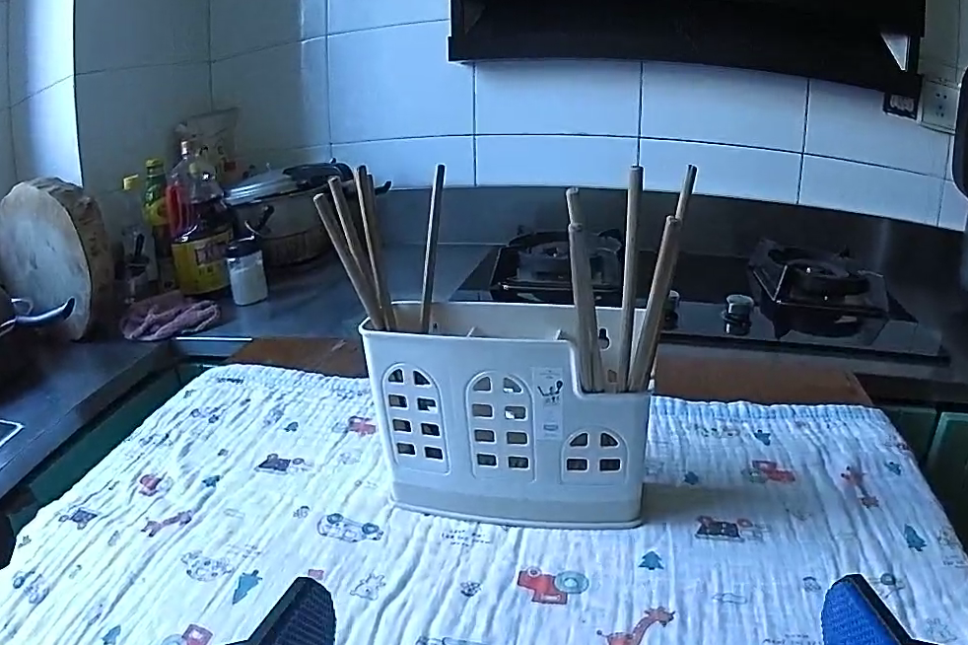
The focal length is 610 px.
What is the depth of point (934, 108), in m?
0.976
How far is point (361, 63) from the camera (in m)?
1.069
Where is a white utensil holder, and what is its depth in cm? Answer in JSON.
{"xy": [490, 424], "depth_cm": 40.0}
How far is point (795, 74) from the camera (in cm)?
95.3
